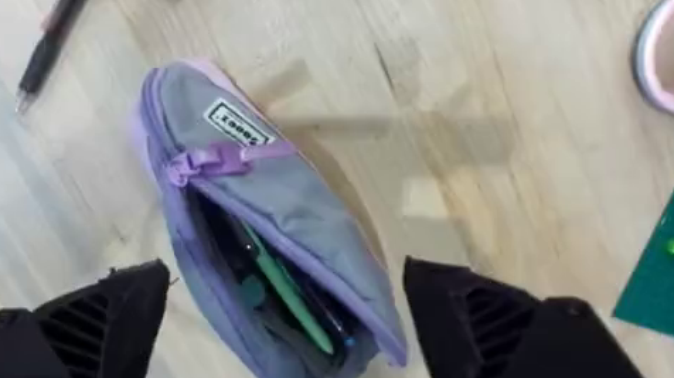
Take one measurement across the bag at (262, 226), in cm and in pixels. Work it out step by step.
Actual size: about 9.5 cm
Edge pixels: (181, 274), (328, 188)
Apparent size = sqrt((328 - 181)^2 + (274 - 188)^2) = 170 px
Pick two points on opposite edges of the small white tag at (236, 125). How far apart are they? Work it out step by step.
Actual size: about 3.4 cm
Edge pixels: (211, 106), (259, 143)
Apparent size = sqrt((259 - 211)^2 + (143 - 106)^2) = 61 px
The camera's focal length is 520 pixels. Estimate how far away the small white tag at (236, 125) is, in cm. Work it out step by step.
Depth = focal length * actual size / apparent size = 520 * 3.4 / 61 = 29.0 cm
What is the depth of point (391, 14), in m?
0.325
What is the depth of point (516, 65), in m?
0.330
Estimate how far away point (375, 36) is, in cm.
32.9
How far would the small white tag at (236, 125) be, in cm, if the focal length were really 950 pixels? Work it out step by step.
Depth = focal length * actual size / apparent size = 950 * 3.4 / 61 = 53.0 cm
